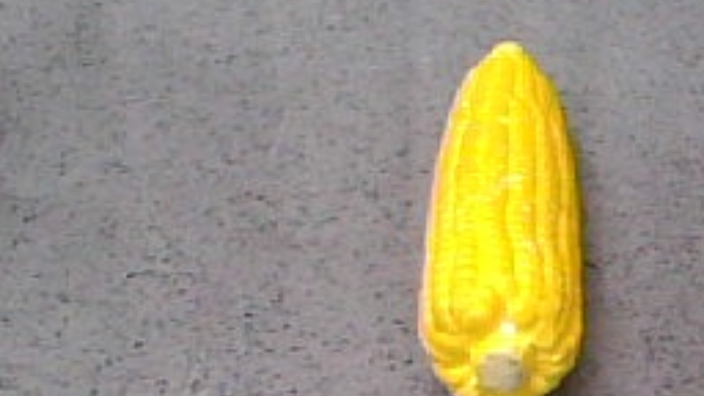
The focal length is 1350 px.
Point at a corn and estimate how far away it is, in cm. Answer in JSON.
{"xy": [499, 303], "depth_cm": 38.5}
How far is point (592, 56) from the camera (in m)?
0.581
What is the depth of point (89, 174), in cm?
50.1
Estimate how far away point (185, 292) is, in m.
0.449
